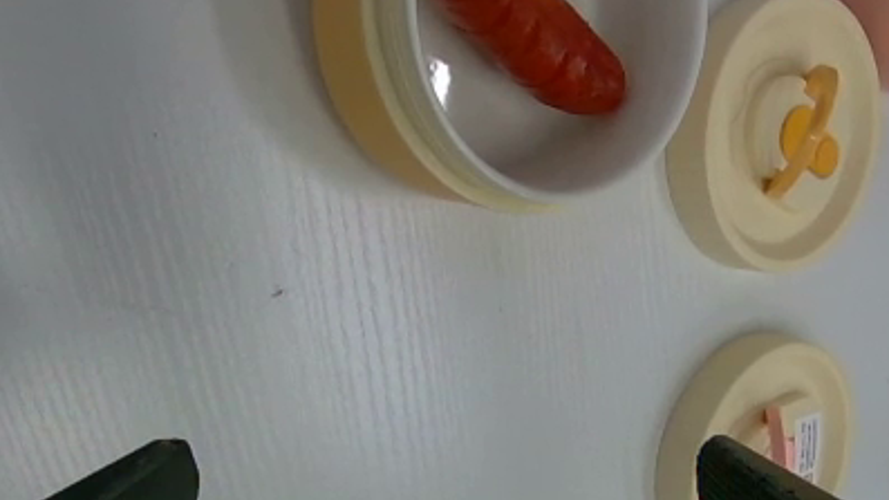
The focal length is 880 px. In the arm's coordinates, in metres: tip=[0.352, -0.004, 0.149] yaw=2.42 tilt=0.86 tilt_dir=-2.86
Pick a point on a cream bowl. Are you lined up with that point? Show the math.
Cream bowl: pixel (359, 45)
Going straight down, the gripper lands at: (207, 346)
Offset right in the image ≈ 0.032 m
Offset up in the image ≈ 0.083 m
Image right, in the arm's axes = (cos(yaw), sin(yaw)) = (cos(2.42), sin(2.42)) = (-0.751, 0.661)
Image up, in the arm's axes = (-sin(yaw), cos(yaw)) = (-0.661, -0.751)
Move = offset right × image right + offset up × image up = 0.032 × (-0.751, 0.661) + 0.083 × (-0.661, -0.751) = (-0.079, -0.041) m
New position = tip + move = (0.352, -0.004) + (-0.079, -0.041) = (0.273, -0.045) m
Distance to move = √((-0.079)² + (-0.041)²) = 0.089 m
Lined up (within 0.02 m)? 0.089 ≥ 0.02, so no
